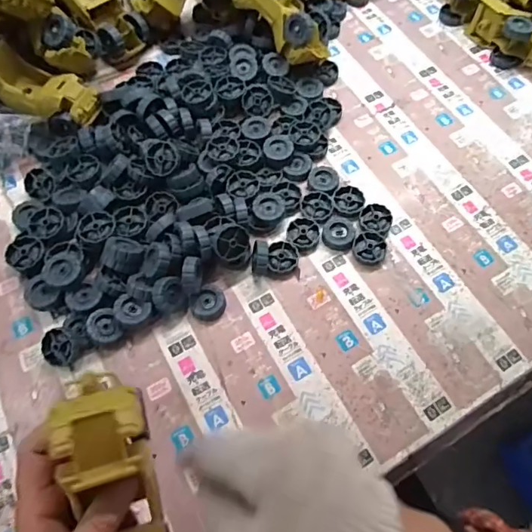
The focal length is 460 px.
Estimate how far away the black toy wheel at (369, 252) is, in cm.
53.2
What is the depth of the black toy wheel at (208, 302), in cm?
50.1
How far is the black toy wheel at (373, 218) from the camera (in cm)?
55.0
